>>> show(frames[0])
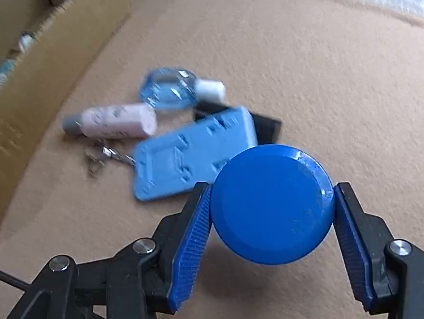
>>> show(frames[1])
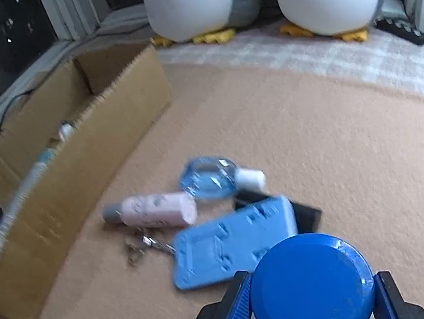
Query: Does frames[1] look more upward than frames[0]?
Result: yes
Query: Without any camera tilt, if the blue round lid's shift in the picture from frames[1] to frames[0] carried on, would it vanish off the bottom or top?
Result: top
